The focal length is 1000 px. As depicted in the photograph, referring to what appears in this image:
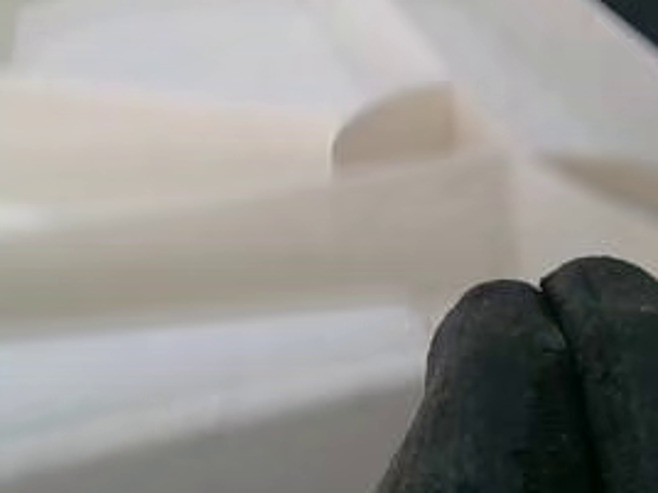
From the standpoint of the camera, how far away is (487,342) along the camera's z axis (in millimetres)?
78

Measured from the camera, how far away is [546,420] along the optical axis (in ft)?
0.22

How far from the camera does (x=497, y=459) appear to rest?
6.5 cm

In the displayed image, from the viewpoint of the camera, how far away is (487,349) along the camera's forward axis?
77mm

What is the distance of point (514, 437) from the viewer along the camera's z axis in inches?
2.61

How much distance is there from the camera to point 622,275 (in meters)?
0.09

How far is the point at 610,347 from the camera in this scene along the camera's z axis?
0.07m

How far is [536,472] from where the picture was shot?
0.209 ft
